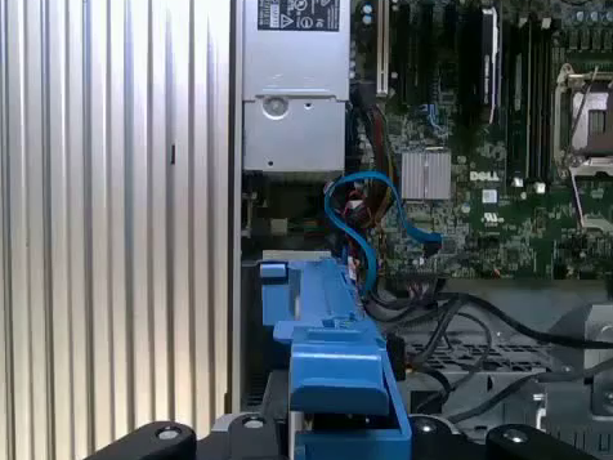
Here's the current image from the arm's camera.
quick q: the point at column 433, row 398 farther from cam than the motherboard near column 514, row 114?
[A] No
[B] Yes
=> A
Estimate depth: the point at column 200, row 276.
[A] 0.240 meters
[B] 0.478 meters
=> B
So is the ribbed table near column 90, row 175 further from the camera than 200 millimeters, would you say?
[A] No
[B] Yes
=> B
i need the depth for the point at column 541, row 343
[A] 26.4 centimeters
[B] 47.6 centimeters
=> B
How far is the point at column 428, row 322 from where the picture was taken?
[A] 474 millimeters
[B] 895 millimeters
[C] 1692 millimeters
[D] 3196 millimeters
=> A
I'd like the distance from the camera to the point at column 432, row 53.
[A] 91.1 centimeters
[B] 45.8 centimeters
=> B
